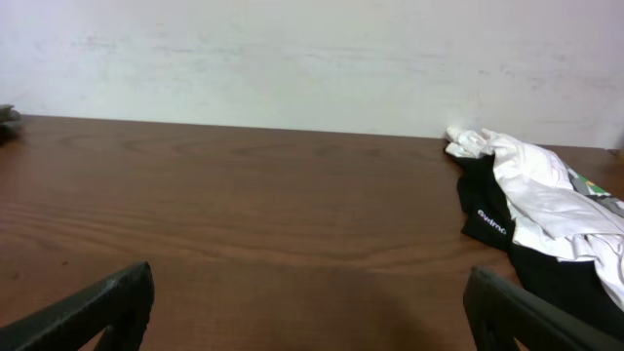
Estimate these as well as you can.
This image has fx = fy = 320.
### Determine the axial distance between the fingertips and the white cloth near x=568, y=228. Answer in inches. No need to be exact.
9 in

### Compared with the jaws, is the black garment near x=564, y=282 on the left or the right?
right

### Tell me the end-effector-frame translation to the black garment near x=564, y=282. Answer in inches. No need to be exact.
right by 10 in, down by 6 in, forward by 6 in

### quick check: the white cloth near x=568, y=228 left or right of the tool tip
right

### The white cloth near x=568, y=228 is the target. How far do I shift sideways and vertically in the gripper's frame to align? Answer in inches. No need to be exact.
right by 11 in, down by 5 in

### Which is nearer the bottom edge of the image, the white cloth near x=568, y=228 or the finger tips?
the finger tips

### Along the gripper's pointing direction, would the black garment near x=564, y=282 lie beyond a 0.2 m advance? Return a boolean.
false

